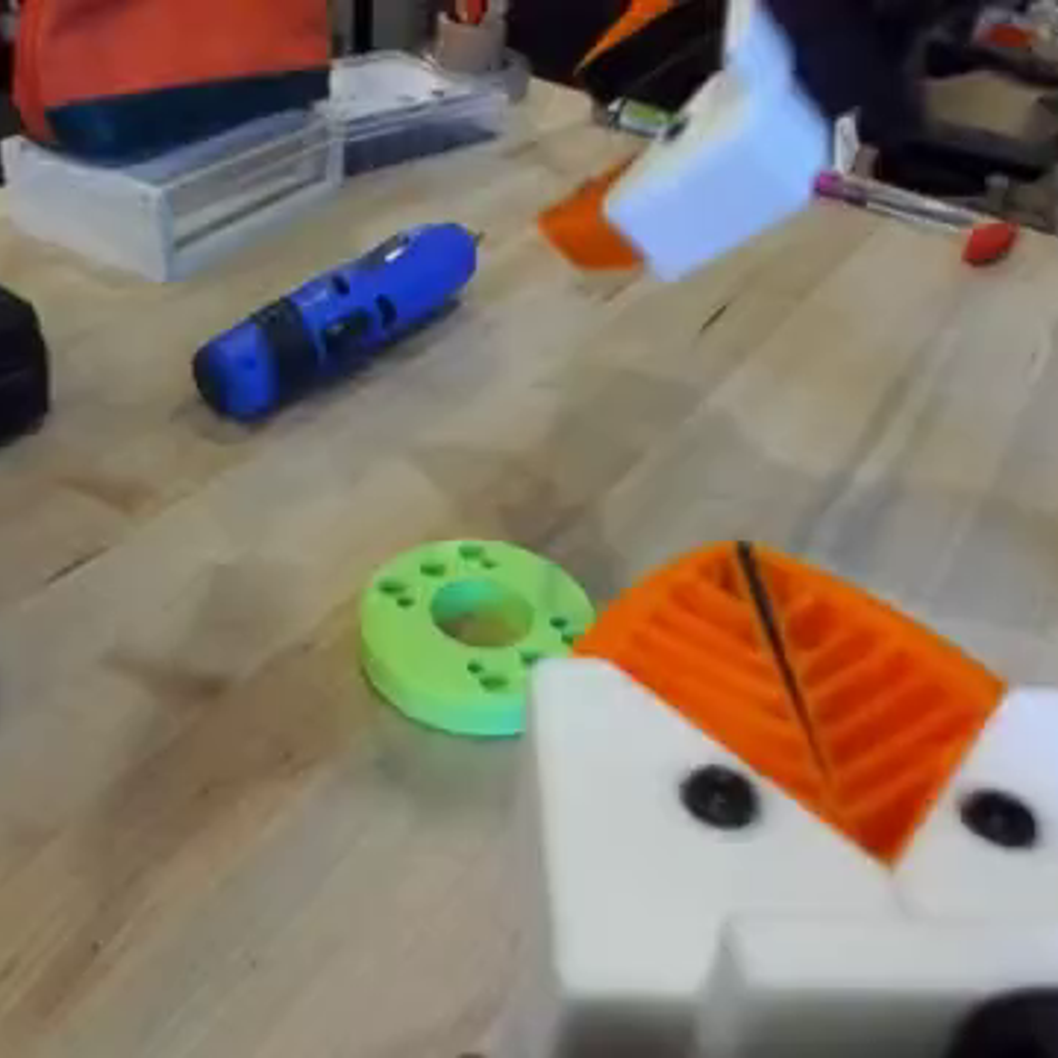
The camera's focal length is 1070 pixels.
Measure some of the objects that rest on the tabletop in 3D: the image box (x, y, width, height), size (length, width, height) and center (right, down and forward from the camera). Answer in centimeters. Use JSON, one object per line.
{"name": "green plastic ring", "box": [359, 541, 235, 197], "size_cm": [8.3, 7.4, 2.0], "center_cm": [-2.4, 4.0, 39.2]}

